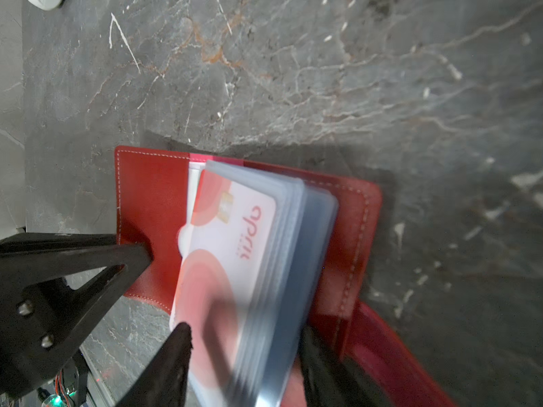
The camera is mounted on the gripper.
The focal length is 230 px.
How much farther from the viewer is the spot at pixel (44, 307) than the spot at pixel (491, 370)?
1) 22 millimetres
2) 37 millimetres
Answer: 2) 37 millimetres
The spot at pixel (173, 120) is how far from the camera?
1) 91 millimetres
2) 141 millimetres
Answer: 2) 141 millimetres
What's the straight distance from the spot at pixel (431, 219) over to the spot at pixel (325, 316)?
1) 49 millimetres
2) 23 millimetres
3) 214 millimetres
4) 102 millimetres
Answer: 1) 49 millimetres
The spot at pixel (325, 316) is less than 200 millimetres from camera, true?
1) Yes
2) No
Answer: 1) Yes
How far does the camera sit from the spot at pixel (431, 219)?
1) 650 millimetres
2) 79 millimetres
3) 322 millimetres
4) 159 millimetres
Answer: 2) 79 millimetres
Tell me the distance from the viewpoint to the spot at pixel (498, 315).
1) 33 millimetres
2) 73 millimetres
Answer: 2) 73 millimetres
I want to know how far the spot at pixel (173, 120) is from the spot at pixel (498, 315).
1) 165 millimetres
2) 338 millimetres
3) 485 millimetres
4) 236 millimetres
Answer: 1) 165 millimetres
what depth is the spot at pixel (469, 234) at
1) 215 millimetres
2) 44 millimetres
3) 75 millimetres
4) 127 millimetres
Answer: 3) 75 millimetres
